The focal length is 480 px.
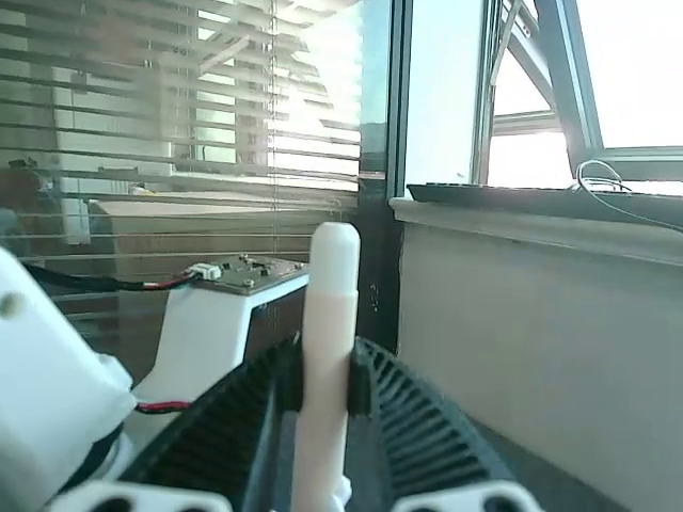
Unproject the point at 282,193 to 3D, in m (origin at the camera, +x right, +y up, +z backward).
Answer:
(-0.098, 0.087, -0.661)

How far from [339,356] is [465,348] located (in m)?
0.539

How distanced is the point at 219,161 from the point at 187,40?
0.469ft

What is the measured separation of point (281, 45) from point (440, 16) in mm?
256

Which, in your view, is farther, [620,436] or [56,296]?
[56,296]

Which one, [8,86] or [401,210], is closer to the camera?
[8,86]

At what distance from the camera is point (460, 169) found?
0.781 meters

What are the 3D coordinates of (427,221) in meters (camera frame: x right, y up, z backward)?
(0.097, 0.047, -0.635)

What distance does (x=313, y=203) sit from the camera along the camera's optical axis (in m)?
0.688

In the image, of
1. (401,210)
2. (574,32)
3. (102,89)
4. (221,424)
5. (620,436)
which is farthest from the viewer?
(574,32)

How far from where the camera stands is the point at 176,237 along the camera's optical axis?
59.8 cm

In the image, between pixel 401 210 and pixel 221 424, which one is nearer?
pixel 221 424

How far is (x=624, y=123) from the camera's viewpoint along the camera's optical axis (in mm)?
823

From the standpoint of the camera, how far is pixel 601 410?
47.3 centimetres

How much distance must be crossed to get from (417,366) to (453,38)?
502mm

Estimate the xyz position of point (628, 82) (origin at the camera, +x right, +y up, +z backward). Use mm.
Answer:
(446, 283, -784)

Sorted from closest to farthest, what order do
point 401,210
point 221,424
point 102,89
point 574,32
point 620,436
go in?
point 221,424 < point 620,436 < point 102,89 < point 401,210 < point 574,32

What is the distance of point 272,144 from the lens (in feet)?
2.110

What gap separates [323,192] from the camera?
0.695 meters

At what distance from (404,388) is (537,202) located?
41.4 centimetres

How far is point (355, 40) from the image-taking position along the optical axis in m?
0.686

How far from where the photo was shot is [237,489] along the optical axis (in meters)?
0.077

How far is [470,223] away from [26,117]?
0.490m
